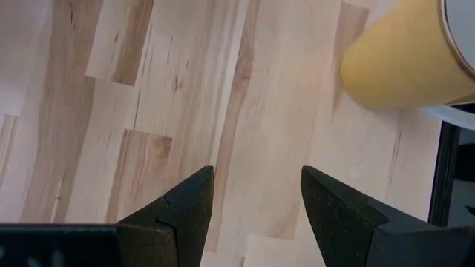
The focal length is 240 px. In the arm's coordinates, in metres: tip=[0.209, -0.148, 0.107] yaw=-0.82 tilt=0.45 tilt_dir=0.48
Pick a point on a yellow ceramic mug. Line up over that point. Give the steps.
Yellow ceramic mug: pixel (408, 66)
Spot straight below the gripper: (234, 165)
Gap right in the picture ≈ 0.107 m
Gap up in the picture ≈ 0.068 m
Picture right, in the arm's axes = (cos(yaw), sin(yaw)) = (cos(-0.82), sin(-0.82)) = (0.682, -0.731)
Picture up, in the arm's axes = (-sin(yaw), cos(yaw)) = (0.731, 0.682)
Move = gap right × picture right + gap up × picture up = 0.107 × (0.682, -0.731) + 0.068 × (0.731, 0.682) = (0.123, -0.032) m
New position = tip + move = (0.209, -0.148) + (0.123, -0.032) = (0.332, -0.180) m
Length of the move = √(0.123² + (-0.032)²) = 0.127 m
Already lined up (within 0.02 m)? 0.127 ≥ 0.02, so no
